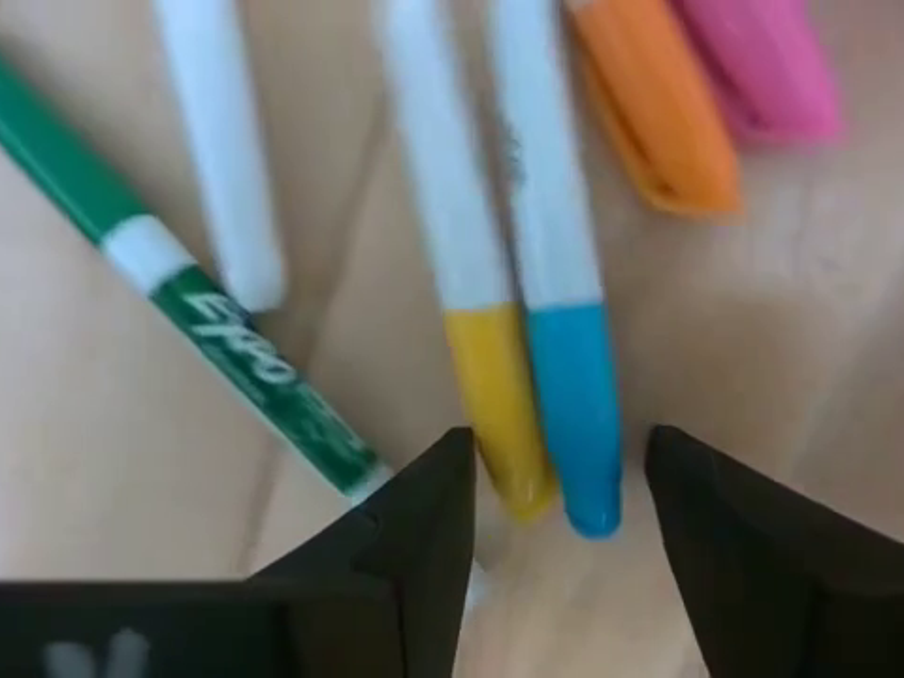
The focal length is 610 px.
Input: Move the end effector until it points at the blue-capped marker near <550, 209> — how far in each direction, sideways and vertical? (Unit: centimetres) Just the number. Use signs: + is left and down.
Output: 0.4, -4.2
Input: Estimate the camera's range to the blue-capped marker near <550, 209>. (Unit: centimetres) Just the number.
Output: 9.1
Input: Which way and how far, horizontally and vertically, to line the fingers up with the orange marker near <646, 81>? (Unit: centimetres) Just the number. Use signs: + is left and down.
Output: -1.0, -6.0
